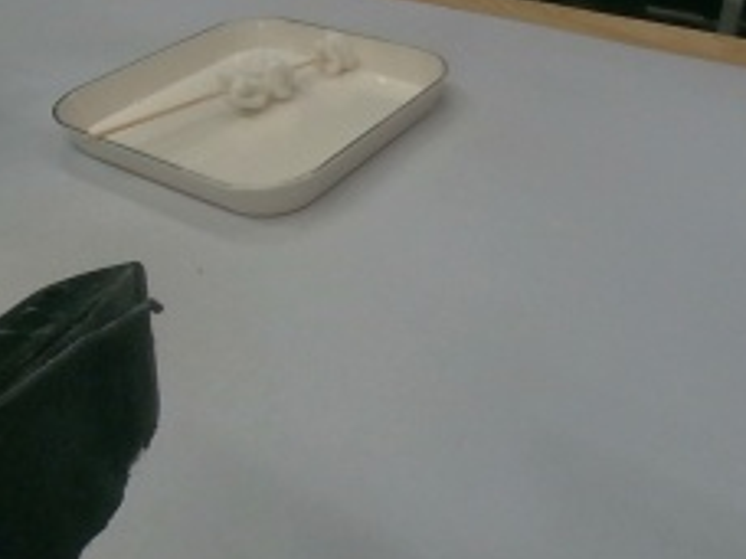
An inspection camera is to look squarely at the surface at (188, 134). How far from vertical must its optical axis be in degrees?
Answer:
0 deg.
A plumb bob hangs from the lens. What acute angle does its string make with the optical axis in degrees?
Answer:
50 deg.
